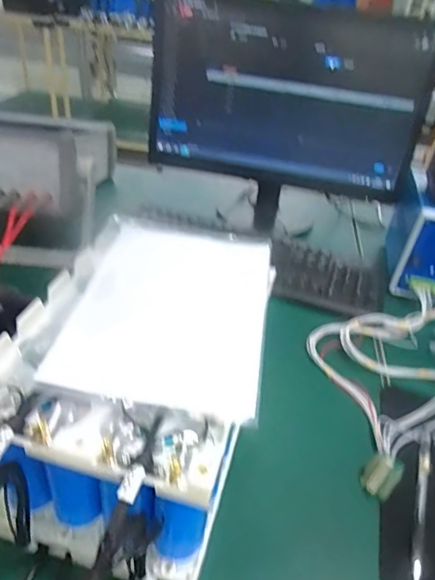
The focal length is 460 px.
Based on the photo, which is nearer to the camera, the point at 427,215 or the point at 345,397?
the point at 345,397

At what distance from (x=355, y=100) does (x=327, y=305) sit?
0.328 meters

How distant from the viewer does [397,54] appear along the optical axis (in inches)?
26.07

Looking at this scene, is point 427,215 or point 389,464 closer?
point 389,464

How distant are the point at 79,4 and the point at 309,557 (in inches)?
104.82

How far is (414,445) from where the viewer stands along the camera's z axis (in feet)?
1.567

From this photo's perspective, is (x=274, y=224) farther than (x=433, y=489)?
Yes

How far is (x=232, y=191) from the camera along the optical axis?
89.7 centimetres

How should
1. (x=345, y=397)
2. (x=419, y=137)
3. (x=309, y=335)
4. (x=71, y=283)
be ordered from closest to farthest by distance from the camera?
1. (x=71, y=283)
2. (x=345, y=397)
3. (x=309, y=335)
4. (x=419, y=137)

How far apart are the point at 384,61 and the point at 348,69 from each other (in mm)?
51

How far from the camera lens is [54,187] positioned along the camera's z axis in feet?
1.950

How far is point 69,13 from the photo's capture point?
2.342 m

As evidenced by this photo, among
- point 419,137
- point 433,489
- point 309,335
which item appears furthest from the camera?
point 419,137

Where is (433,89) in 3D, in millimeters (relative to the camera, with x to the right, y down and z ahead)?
(316, -293, 667)

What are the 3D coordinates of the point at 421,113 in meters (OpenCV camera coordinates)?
(0.307, -0.264, 0.684)

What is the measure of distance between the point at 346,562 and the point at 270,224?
1.859 feet

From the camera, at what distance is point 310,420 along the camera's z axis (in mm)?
494

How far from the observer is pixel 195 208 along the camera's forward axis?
35.16 inches

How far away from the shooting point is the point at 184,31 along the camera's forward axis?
0.700 metres

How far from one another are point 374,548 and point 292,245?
1.487 ft

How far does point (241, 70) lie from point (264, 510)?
24.48 inches

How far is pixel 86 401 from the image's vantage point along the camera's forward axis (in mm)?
301

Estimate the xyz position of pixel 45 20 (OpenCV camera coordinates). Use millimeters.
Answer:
(-839, -1311, 2245)
